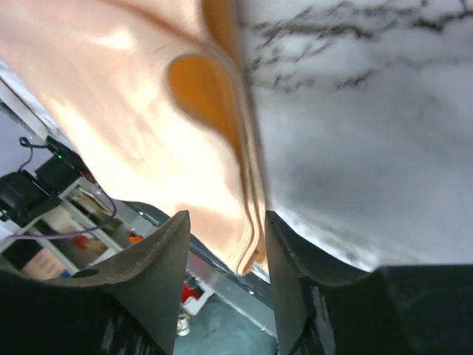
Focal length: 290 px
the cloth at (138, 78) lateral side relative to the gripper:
left
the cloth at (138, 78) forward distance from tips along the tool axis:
52 millimetres
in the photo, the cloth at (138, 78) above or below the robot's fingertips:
above
